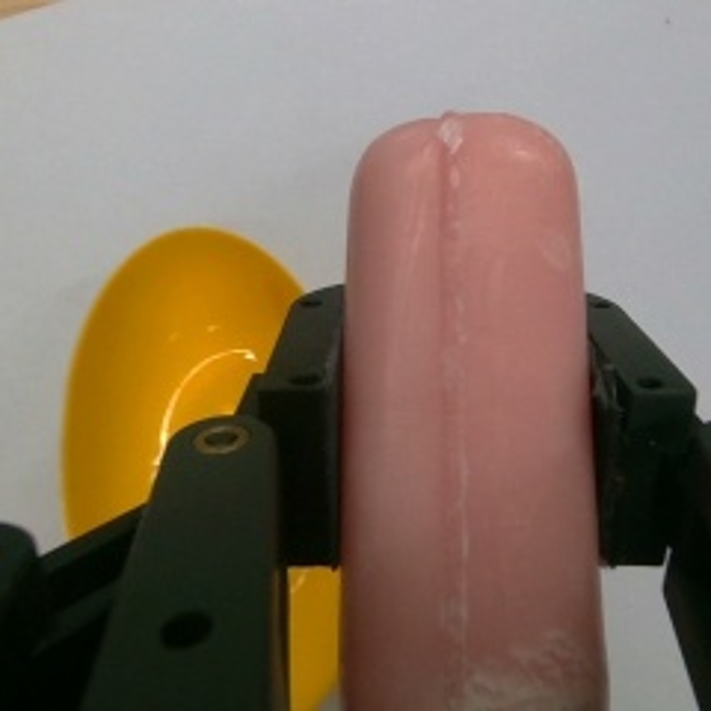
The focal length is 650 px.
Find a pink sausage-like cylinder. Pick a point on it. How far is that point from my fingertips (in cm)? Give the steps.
Where the fingertips would meet: at (437, 328), depth ≈ 10.8 cm
Pink sausage-like cylinder: at (472, 573), depth ≈ 7.3 cm
Ahead = object depth − fingertip depth = 7.3 − 10.8 = -3.5 cm
Right of the fingertips ≈ 0.2 cm
Down from the fingertips ≈ 2.9 cm
Total distance = √(ahead² + right² + down²) = √((-3.5)² + 0.2² + 2.9²) = 4.5 cm
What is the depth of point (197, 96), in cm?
26.6
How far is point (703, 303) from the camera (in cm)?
23.9
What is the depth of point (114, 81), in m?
0.267
